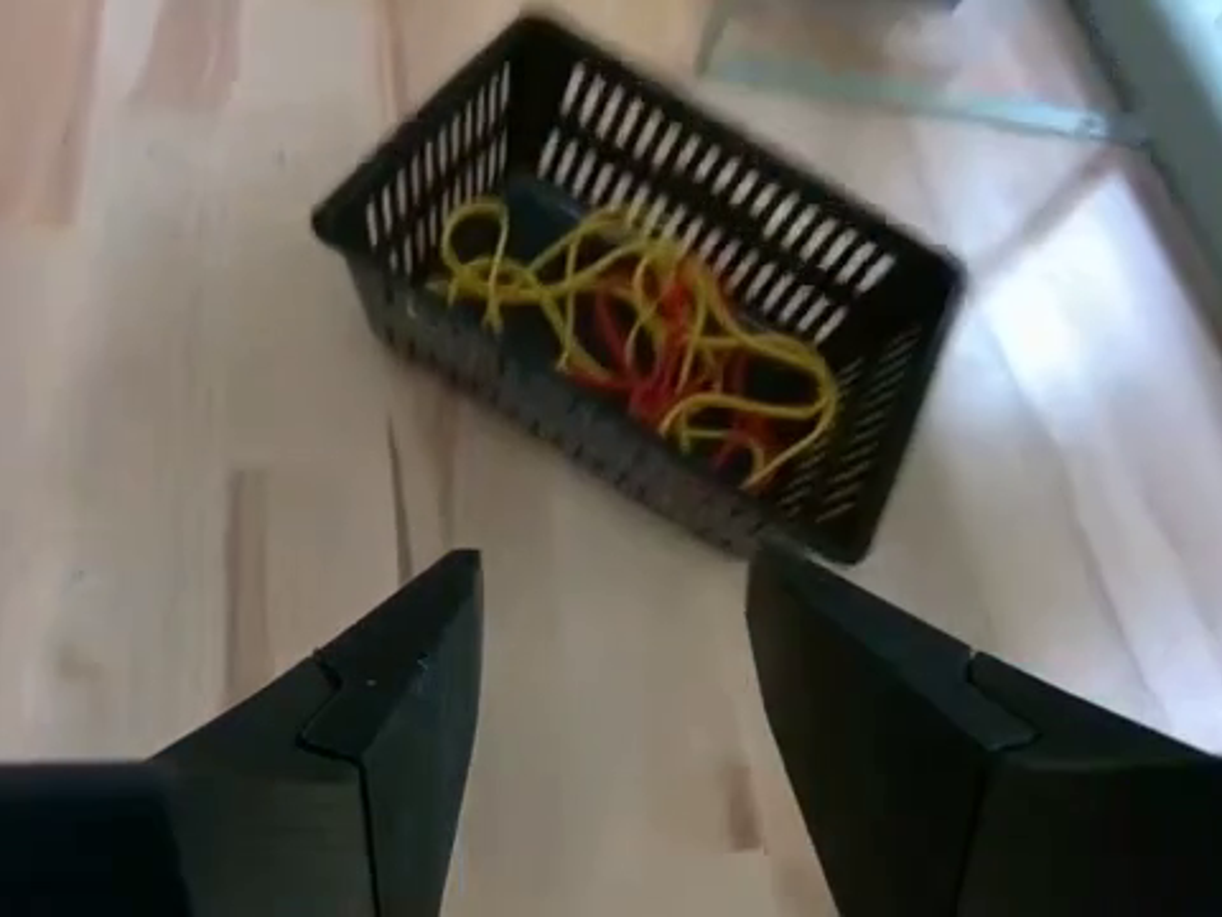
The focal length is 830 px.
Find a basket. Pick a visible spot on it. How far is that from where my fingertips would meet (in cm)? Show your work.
Where the fingertips would meet: pixel (637, 592), depth: about 10.9 cm
Basket: pixel (546, 118), depth: about 26.7 cm
Ahead = object depth - fingertip depth = 26.7 - 10.9 = 15.8 cm
Right of the fingertips: about -1.4 cm
Down from the fingertips: about -12.6 cm
Straight-line distance = sqrt(ahead^2 + right^2 + down^2) = sqrt(15.8^2 + (-1.4)^2 + (-12.6)^2) = 20.3 cm
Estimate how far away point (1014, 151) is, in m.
0.365
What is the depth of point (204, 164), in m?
0.262
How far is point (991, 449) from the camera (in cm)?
28.8
